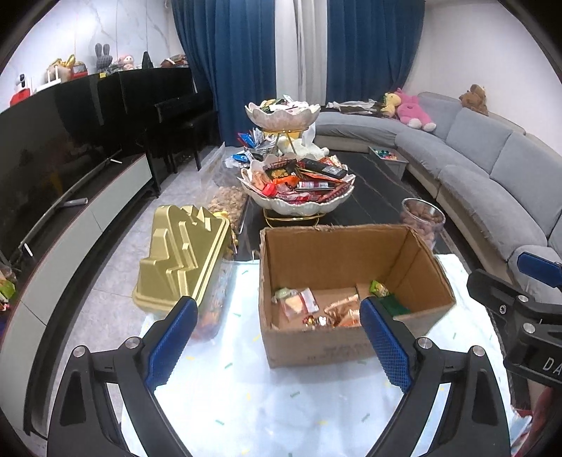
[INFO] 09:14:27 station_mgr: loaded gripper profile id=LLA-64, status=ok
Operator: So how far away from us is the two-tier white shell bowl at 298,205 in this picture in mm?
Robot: 422
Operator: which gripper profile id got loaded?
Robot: LLA-64
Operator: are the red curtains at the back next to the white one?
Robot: The curtains beside the white one are blue, not red.
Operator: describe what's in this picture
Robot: A gripper with black and blue parts faces a table holding an open box, a gold container and a two-tier stand of snacks, in a living room with a grey sofa.
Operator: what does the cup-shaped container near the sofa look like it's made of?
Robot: It looks like clear glass or clear plastic.
